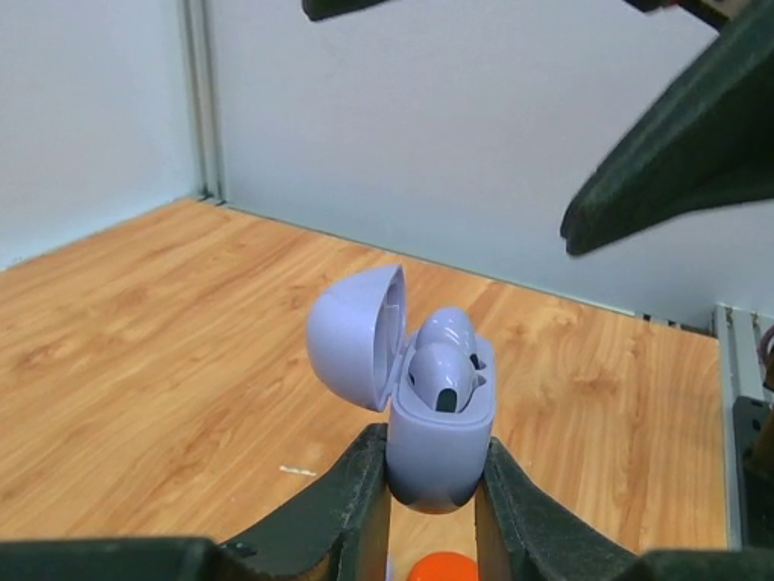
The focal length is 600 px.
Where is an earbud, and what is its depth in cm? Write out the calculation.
Position in the image: (442, 375)
Opposite edges: (410, 361), (472, 392)
Apparent size = sqrt((472 - 410)^2 + (392 - 361)^2) = 69 px
True size ≈ 1.4 cm
Distance = focal length * true size / apparent size = 600 * 1.4 / 69 = 12.2 cm
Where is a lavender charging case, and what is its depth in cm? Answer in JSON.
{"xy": [360, 349], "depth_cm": 10.6}
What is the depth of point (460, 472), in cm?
11.0
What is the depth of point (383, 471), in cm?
11.6
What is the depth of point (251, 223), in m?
0.765
